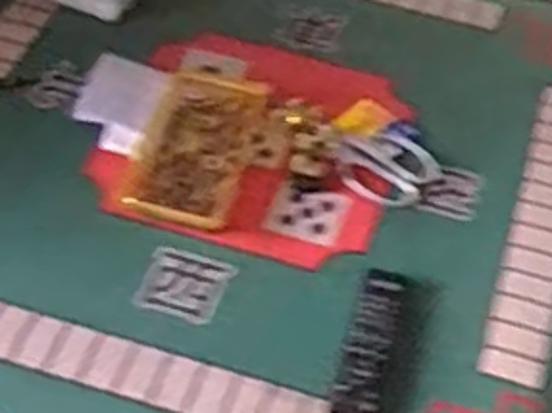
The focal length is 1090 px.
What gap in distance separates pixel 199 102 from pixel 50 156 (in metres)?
0.163

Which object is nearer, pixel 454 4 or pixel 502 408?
pixel 502 408

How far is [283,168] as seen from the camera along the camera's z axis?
111.2 cm

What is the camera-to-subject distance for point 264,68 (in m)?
1.235

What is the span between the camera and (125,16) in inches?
49.04

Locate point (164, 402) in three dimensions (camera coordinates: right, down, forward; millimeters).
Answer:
(-97, 171, 951)

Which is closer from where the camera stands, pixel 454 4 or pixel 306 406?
pixel 306 406

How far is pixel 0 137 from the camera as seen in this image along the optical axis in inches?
45.06

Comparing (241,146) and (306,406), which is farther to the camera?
(241,146)

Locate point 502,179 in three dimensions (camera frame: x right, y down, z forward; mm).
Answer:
(241, -29, 1153)

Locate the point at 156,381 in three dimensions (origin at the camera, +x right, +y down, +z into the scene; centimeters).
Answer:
(-10.4, 15.4, 96.0)

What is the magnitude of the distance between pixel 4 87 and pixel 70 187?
0.592 feet

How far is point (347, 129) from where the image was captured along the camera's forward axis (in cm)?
114.3

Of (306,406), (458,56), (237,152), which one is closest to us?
(306,406)

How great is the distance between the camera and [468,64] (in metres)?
1.243

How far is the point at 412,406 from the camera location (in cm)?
94.5

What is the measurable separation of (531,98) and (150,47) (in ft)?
1.412

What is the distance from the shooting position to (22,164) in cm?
112.9

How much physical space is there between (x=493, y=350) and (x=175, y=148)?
377 millimetres

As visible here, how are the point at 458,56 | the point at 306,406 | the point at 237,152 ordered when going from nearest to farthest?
the point at 306,406 → the point at 237,152 → the point at 458,56

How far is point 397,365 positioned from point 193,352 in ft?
0.625

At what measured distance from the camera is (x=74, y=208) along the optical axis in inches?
42.52

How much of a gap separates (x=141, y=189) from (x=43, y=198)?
0.334ft
